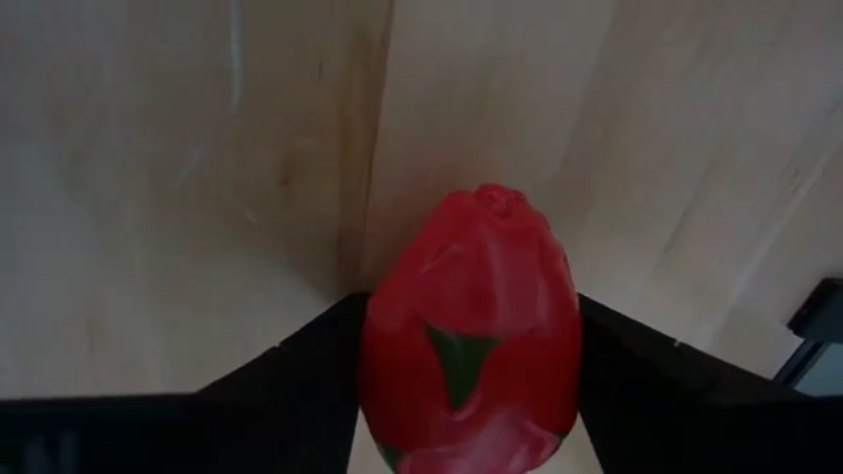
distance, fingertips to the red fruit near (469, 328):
3.9 cm
